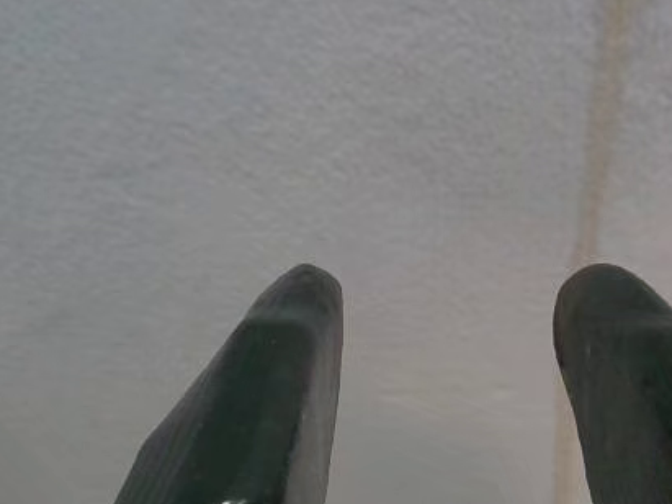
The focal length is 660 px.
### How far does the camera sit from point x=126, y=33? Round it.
Somewhere near 19cm.

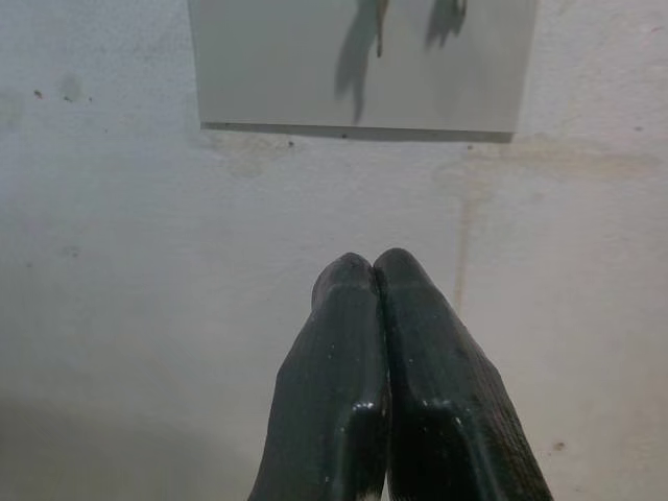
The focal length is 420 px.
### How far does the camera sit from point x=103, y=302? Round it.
Somewhere near 52cm.

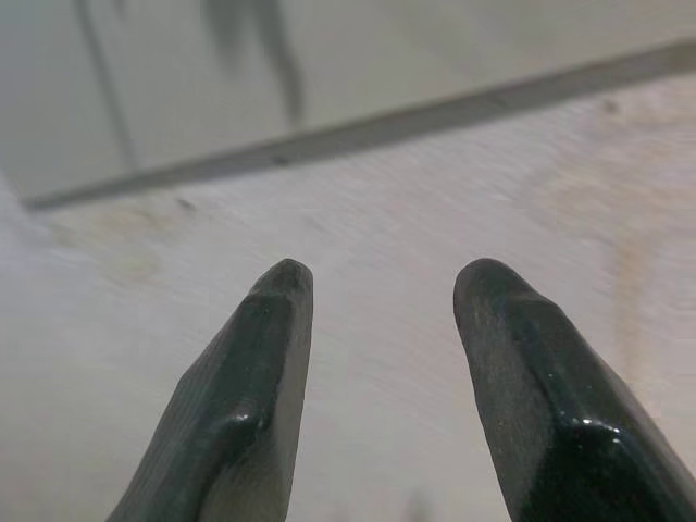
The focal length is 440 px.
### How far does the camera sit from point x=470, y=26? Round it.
Somewhere near 13cm.

